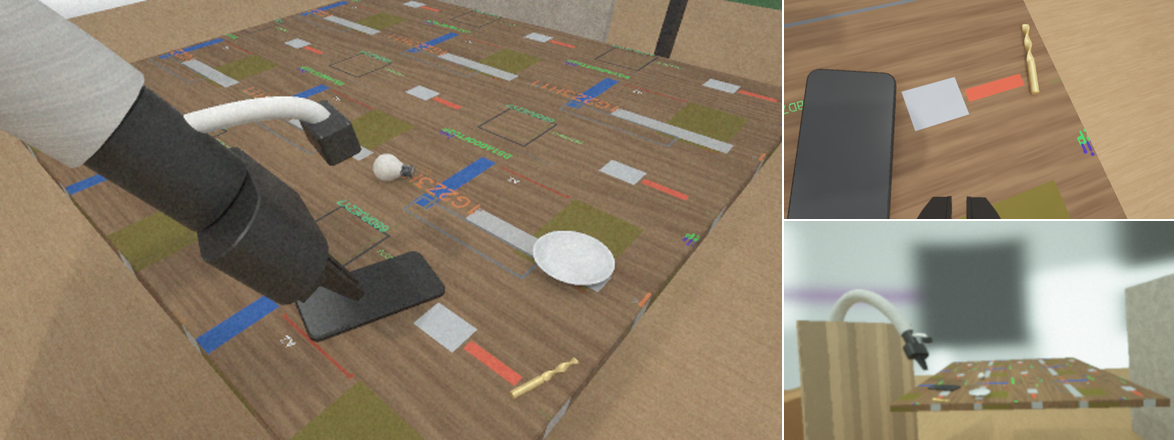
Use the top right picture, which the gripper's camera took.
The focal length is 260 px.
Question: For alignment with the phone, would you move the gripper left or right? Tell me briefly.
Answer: Looks like left.

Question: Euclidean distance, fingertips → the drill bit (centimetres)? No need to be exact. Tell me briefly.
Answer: Close to 18cm.

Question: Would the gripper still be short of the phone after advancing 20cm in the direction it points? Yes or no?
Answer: no

